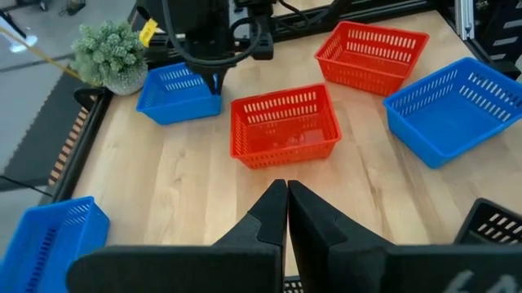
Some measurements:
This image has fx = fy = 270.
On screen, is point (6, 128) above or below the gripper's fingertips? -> above
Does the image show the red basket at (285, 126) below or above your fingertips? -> above
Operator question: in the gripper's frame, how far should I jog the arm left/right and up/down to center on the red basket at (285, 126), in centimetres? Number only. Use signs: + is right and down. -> 2.6, 6.0
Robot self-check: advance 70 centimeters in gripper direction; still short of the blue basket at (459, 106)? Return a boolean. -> false
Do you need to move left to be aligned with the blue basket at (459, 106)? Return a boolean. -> false
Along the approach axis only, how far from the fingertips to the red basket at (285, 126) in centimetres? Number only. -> 33.0
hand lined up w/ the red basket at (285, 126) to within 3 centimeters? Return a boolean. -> false
